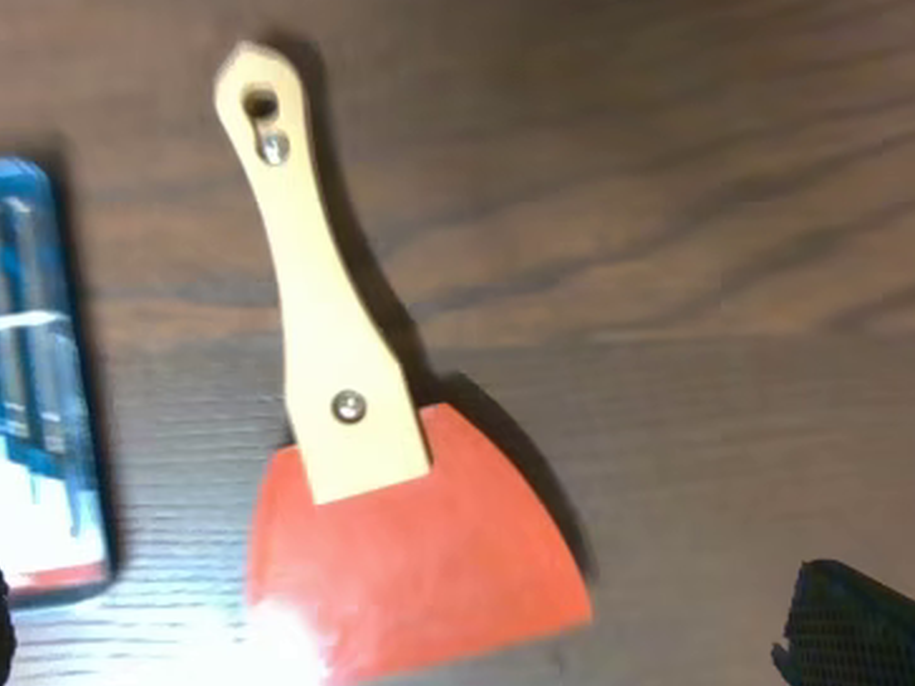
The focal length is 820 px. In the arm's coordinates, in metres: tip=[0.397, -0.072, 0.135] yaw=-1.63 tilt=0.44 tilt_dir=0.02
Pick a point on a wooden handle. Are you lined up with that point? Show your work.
Wooden handle: at (351, 409)
Spot straight below the gripper: (410, 462)
Error right in the picture: about -0.016 m
Error up in the picture: about 0.014 m
Picture right, in the arm's axes = (cos(yaw), sin(yaw)) = (cos(-1.63), sin(-1.63)) = (-0.059, -0.998)
Picture up, in the arm's axes = (-sin(yaw), cos(yaw)) = (0.998, -0.059)
Move = error right * picture right + error up * picture up = -0.016 * (-0.059, -0.998) + 0.014 * (0.998, -0.059) = (0.015, 0.015) m
New position = tip + move = (0.397, -0.072) + (0.015, 0.015) = (0.412, -0.057) m
Length of the move = sqrt(0.015^2 + 0.015^2) = 0.021 m
Lined up (within 0.02 m)? 0.021 >= 0.02, so no
